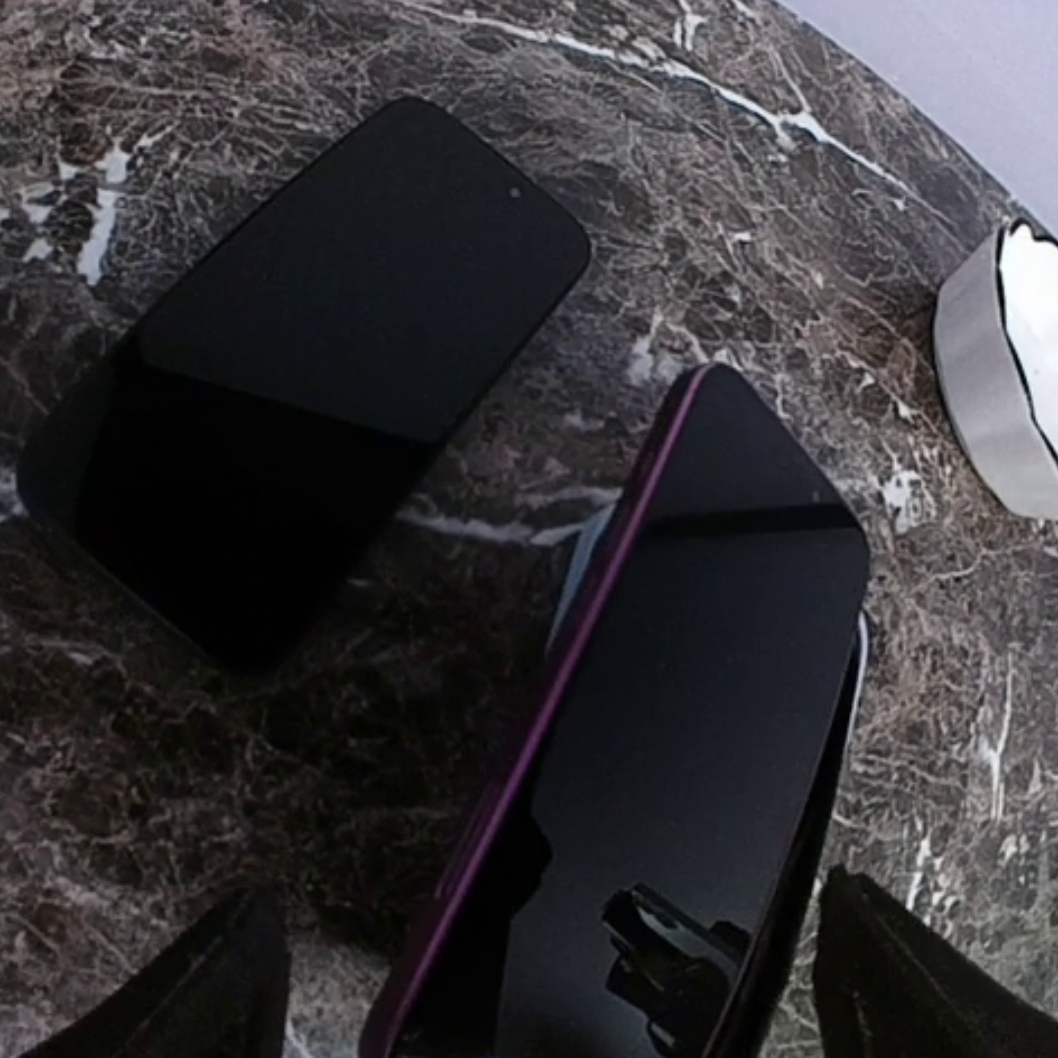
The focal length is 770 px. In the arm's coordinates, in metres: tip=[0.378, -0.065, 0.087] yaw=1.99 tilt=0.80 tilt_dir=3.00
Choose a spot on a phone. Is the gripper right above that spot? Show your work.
Phone: pixel (231, 458)
Going straight down, the gripper lands at: (512, 910)
Error right in the picture ≈ -0.037 m
Error up in the picture ≈ 0.081 m
Picture right, in the arm's axes = (cos(yaw), sin(yaw)) = (cos(1.99), sin(1.99)) = (-0.407, 0.913)
Picture up, in the arm's axes = (-sin(yaw), cos(yaw)) = (-0.913, -0.407)
Move = error right × picture right + error up × picture up = -0.037 × (-0.407, 0.913) + 0.081 × (-0.913, -0.407) = (-0.059, -0.067) m
Target = tip + move = (0.378, -0.065) + (-0.059, -0.067) = (0.319, -0.132) m
Length of the move = √((-0.059)² + (-0.067)²) = 0.089 m
Lined up (within 0.02 m)? 0.089 ≥ 0.02, so no
